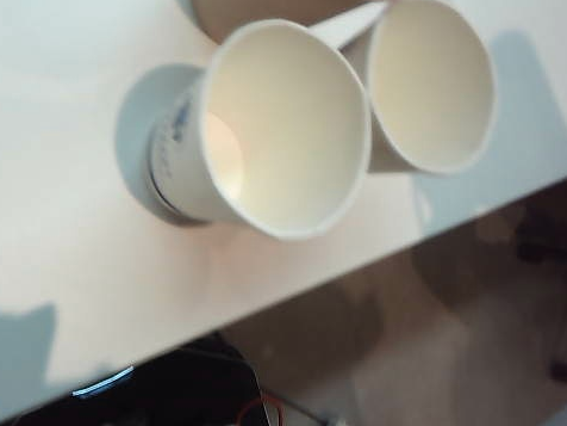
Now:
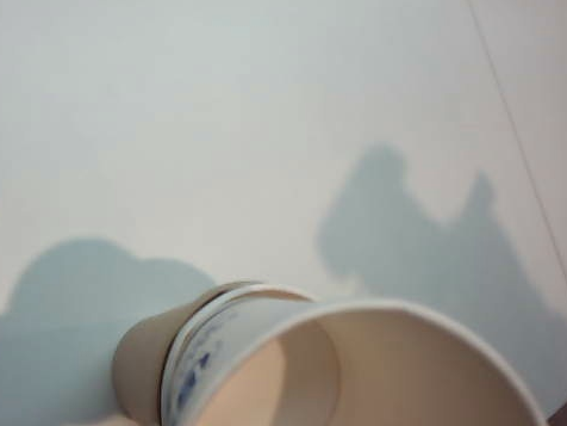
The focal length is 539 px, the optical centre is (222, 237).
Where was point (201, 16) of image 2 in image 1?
out of view
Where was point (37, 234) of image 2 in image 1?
out of view
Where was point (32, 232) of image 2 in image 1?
out of view
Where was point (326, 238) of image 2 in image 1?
out of view
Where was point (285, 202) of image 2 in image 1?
out of view
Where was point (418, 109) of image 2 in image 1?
out of view
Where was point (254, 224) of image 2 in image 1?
out of view
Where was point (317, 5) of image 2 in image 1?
out of view
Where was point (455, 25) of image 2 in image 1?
out of view
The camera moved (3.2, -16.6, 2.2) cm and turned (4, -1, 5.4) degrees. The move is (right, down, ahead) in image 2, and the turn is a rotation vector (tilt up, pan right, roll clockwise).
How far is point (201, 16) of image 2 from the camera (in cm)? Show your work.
In image 1: out of view, so can't triangulate
Depth by eye ≈ 30.0 cm
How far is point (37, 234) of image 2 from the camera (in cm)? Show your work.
In image 1: out of view, so can't triangulate
Depth by eye ≈ 24.7 cm
